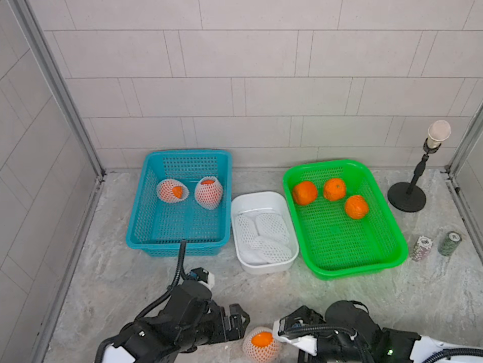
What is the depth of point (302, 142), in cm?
118.7
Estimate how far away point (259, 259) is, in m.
0.962
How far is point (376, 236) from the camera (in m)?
1.035
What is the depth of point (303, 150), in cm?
120.9
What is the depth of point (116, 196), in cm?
115.2
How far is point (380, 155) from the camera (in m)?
1.227
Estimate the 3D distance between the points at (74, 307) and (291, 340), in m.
0.566
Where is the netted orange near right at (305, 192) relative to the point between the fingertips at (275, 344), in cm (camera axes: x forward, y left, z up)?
31.5, -9.8, 31.7
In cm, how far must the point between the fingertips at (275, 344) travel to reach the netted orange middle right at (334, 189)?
50.1
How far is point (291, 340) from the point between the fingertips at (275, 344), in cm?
11.1
